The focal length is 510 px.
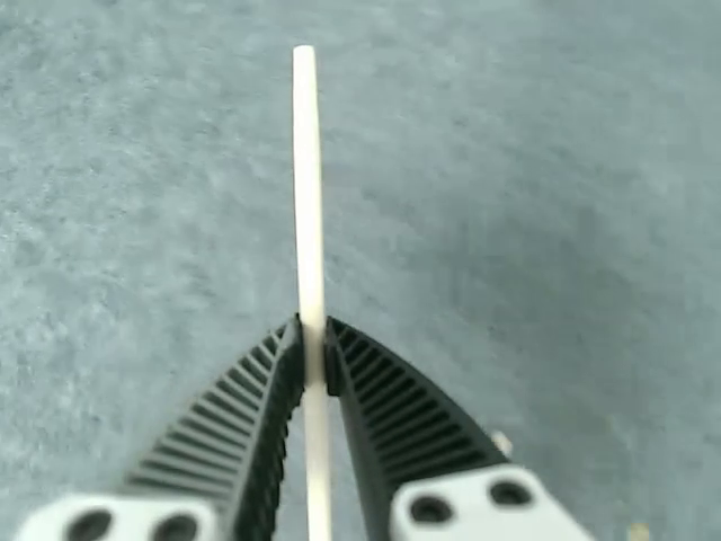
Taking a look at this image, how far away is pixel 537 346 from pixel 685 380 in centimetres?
7.7

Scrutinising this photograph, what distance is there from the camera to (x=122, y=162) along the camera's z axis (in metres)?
0.279

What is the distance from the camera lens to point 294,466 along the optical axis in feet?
0.800

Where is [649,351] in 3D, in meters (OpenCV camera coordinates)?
(0.154, 0.043, 0.268)

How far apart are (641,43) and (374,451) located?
283 mm

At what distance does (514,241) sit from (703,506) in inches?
6.58

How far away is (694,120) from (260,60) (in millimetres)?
235

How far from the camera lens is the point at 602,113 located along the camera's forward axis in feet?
0.908

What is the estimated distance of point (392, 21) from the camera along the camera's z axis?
280 mm

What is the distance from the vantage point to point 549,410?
0.876 ft

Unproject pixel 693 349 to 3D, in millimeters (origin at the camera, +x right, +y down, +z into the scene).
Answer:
(177, 43, 267)

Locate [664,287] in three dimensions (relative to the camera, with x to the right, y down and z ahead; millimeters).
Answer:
(163, 11, 269)

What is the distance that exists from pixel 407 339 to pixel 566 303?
0.086m

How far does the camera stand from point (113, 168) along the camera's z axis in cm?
27.9

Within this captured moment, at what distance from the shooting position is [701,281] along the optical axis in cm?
26.9

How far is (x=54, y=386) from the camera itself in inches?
10.74

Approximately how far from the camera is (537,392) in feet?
0.878

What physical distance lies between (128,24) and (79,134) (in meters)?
0.067
